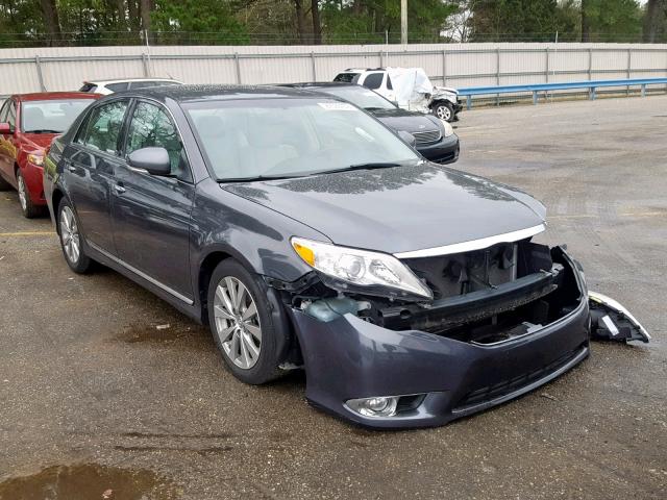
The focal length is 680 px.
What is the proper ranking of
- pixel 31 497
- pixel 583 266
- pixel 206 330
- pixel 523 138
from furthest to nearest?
pixel 523 138 > pixel 583 266 > pixel 206 330 > pixel 31 497

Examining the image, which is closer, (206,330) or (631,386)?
(631,386)

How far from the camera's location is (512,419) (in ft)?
11.1

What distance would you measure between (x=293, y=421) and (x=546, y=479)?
124 cm

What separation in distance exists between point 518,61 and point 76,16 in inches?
1000

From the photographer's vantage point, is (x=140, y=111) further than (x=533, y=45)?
No

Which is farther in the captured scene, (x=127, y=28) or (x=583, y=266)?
(x=127, y=28)

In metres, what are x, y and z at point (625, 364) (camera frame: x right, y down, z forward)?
(1.70, 0.66, 3.95)

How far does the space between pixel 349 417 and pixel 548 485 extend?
0.92 metres

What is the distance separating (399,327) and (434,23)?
49.0 m

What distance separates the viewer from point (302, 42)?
102 ft

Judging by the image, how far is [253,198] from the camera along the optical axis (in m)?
3.78

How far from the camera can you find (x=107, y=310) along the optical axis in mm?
5168

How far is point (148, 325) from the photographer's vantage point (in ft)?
15.9

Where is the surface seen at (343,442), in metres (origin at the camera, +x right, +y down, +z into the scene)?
(0.05, 0.92, 3.24)

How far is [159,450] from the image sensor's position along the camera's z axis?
126 inches

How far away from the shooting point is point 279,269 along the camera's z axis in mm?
3377

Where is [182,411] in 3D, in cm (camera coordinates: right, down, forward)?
(-79, 85, 358)

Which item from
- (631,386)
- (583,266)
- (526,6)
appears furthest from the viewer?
(526,6)

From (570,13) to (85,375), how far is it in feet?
208

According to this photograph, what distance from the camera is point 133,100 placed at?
199 inches

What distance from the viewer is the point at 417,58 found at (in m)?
29.7

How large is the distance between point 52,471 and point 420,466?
65.2 inches
